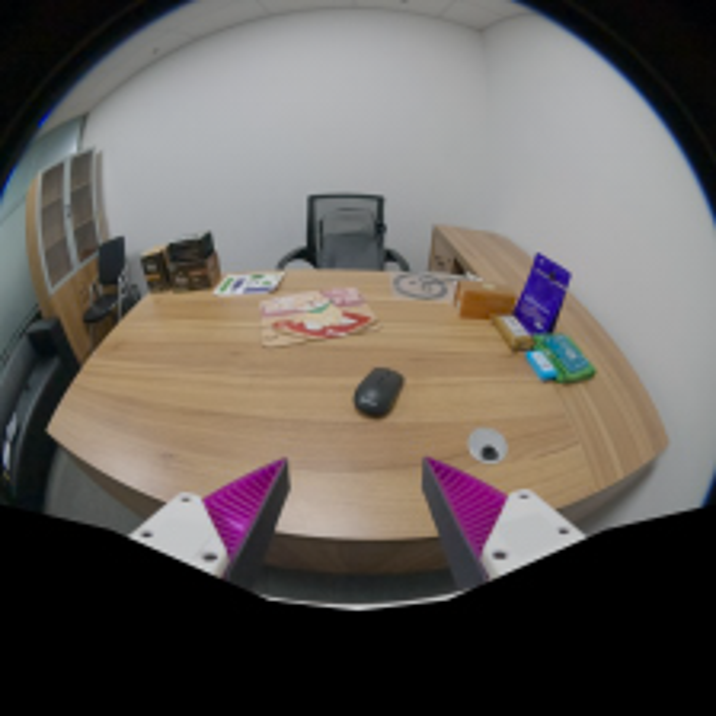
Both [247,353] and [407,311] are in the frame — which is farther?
[407,311]

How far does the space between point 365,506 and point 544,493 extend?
26.9 cm

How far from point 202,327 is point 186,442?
32.9cm

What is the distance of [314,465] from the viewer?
0.36m

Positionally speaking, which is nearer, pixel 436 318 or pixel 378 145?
pixel 436 318

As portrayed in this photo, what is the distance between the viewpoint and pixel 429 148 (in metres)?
1.42

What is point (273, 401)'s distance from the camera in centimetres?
44.4

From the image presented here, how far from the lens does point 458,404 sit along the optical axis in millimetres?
449

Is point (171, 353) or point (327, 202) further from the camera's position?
point (327, 202)

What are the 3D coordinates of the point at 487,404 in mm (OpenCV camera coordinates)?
(226, 83, 449)

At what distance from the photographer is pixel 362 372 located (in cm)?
50.5

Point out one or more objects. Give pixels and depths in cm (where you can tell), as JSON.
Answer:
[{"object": "teal book", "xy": [554, 359], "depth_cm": 50.9}, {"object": "round cable grommet", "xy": [487, 449]}, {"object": "small dark computer mouse", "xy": [378, 391], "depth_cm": 42.9}, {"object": "purple box", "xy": [541, 292], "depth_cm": 57.5}, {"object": "black office chair", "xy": [346, 231], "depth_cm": 131.5}]

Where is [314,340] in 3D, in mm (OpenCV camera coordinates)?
(-89, -34, 570)

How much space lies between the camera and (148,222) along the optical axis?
1.60 meters

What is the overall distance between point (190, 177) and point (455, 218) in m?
1.99

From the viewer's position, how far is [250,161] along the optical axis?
57.01 inches

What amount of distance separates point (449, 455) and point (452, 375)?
17.4cm

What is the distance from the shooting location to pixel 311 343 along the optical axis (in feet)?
1.85
